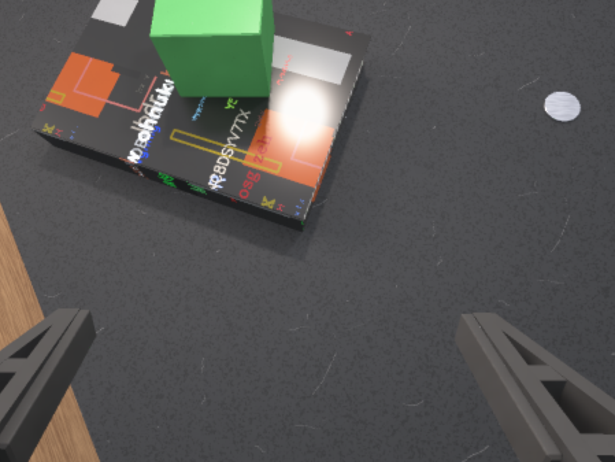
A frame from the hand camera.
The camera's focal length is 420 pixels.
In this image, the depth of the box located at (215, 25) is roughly twenty-three centimetres.
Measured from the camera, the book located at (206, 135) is twenty-eight centimetres away.
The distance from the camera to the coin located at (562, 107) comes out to thirty-one centimetres.
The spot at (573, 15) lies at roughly thirty-four centimetres from the camera.
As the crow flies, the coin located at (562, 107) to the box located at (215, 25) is twenty-five centimetres.
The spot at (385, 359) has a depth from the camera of twenty-seven centimetres.
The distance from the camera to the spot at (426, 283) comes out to twenty-eight centimetres.
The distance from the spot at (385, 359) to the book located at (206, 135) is nineteen centimetres.
